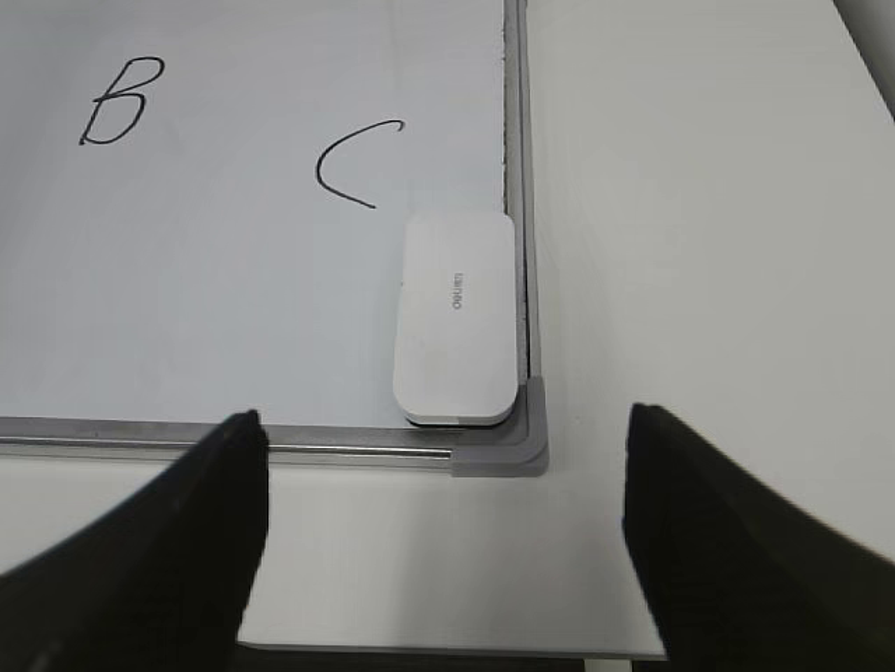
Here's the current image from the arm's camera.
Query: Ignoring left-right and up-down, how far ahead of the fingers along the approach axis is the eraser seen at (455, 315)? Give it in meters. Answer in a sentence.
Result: The fingertips would draw level with the eraser seen at (455, 315) after a forward move of 0.220 meters.
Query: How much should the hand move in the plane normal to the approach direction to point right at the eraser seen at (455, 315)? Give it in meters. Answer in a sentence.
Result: Move the gripper 0.010 meters to the right and 0.075 meters down.
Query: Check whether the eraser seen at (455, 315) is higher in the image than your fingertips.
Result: Yes.
